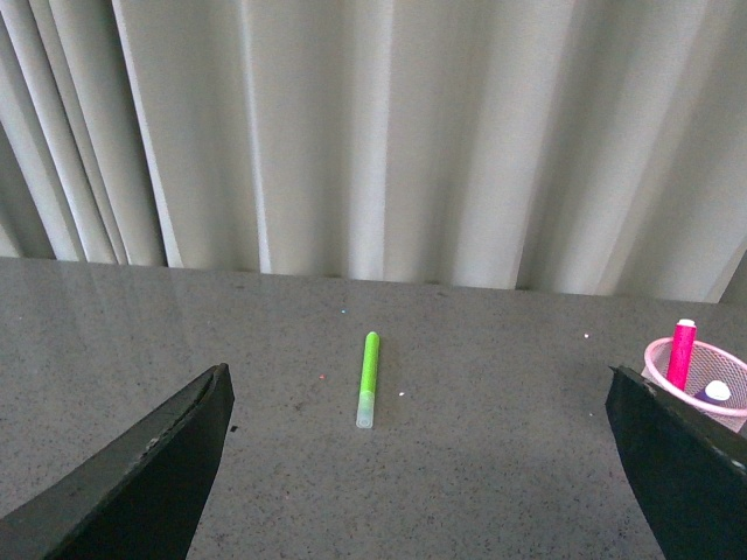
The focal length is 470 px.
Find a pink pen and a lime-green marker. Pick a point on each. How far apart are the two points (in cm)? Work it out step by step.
Pink pen: pixel (683, 338), depth: about 39.8 cm
Lime-green marker: pixel (364, 420), depth: about 44.4 cm
Offset across the image: about 28.7 cm
Depth offset = 44.4 - 39.8 = 4.6 cm
Distance = sqrt(offset across the image^2 + depth offset^2) = sqrt(28.7^2 + 4.6^2) = 29.1 cm
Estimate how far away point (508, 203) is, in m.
0.602
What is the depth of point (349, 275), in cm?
70.3
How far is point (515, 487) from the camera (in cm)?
39.4
